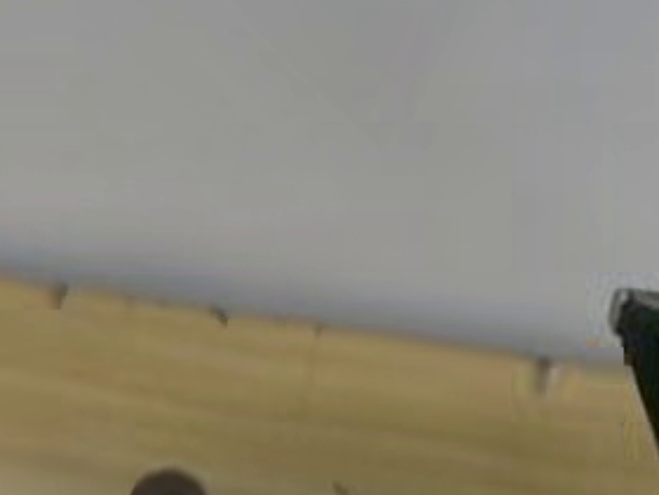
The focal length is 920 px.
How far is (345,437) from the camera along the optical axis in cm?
19.3

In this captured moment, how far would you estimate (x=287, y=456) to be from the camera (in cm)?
18.9

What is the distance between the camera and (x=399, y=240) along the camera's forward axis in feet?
0.705

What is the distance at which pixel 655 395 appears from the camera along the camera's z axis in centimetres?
9.3

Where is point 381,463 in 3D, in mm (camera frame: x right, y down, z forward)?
(10, 44, 189)

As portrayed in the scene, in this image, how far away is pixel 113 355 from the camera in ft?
0.672

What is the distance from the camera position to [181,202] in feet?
0.711

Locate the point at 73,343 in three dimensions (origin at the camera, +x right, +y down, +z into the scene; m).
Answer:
(-0.059, 0.022, 0.207)

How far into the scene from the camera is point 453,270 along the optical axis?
220 mm

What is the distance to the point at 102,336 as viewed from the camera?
20.8 cm

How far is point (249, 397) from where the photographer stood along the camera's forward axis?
0.199 meters
